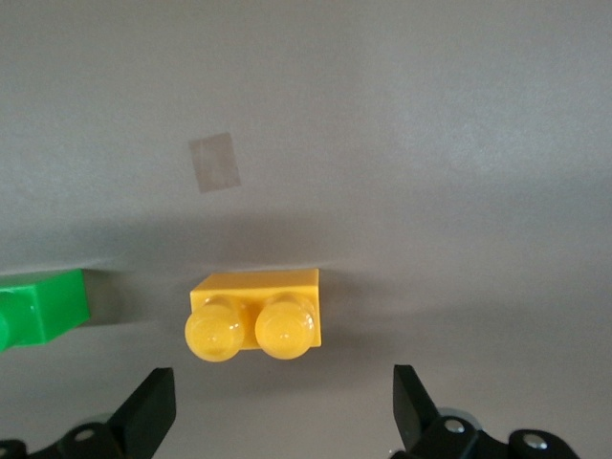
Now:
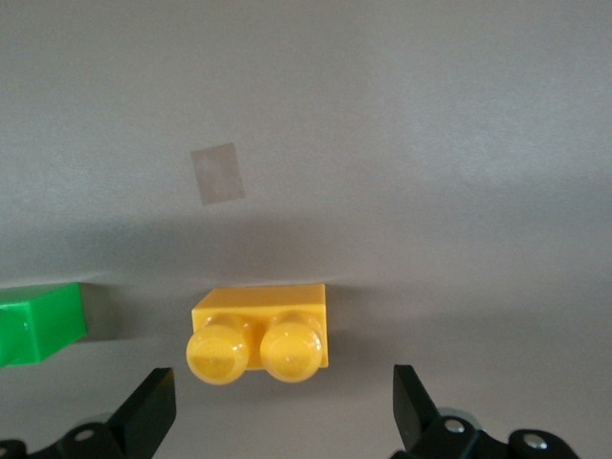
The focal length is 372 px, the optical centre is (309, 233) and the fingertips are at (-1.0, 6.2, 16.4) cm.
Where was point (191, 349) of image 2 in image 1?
[189, 328]
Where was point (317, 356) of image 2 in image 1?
[310, 334]
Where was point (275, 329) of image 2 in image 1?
[270, 309]
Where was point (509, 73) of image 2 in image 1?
[496, 63]
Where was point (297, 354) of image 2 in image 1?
[290, 332]
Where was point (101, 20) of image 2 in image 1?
[100, 14]
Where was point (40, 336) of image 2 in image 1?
[46, 318]
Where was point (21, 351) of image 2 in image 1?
[27, 332]
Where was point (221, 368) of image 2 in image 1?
[217, 345]
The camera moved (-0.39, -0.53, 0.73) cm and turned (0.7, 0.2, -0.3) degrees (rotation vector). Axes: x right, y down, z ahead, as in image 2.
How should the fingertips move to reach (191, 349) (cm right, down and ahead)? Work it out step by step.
In image 1: (189, 328)
Lens distortion: small
Without the rotation = (189, 328) rotated by (-0.7, -0.2, 0.3) degrees = (187, 332)
Disparity in y = 332 - 349 = -17 px
Pixels from centre = 332 - 233 = 99 px
Depth = (focal length * move down - pixels from centre * move ahead) / disparity = (372 * (-0.53) - 99 * 0.73) / (-17) = (-197.16 - 72.27) / (-17) = -269.43 / (-17) = 15.8 cm
Right of the camera = (x - centre x) * depth / focal length = (191 - 309) * 15.8 / 372 = -5.0 cm
Down from the camera = (y - centre y) * depth / focal length = (349 - 233) * 15.8 / 372 = 4.9 cm
From the fingertips = (right, down, depth) - fingertips = (-5.0, 4.9, 15.8) - (-1.0, 6.2, 16.4) = (-4.0, -1.3, -0.6) cm
Would the fingertips close on that exact spot? maybe
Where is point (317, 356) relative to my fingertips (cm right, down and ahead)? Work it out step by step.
In image 1: (310, 334)
Lens distortion: small
Without the rotation = (310, 334) rotated by (-0.7, -0.2, 0.3) degrees = (308, 339)
Disparity in y = 339 - 356 = -17 px
Pixels from centre = 339 - 233 = 106 px
Depth = (focal length * move down - pixels from centre * move ahead) / disparity = (372 * (-0.53) - 106 * 0.73) / (-17) = (-197.16 - 77.38) / (-17) = -274.54 / (-17) = 16.1 cm
Right of the camera = (x - centre x) * depth / focal length = (317 - 309) * 16.1 / 372 = 0.3 cm
Down from the camera = (y - centre y) * depth / focal length = (356 - 233) * 16.1 / 372 = 5.3 cm
From the fingertips = (right, down, depth) - fingertips = (0.3, 5.3, 16.1) - (-1.0, 6.2, 16.4) = (1.3, -0.9, -0.3) cm
Would the fingertips close on that exact spot? yes
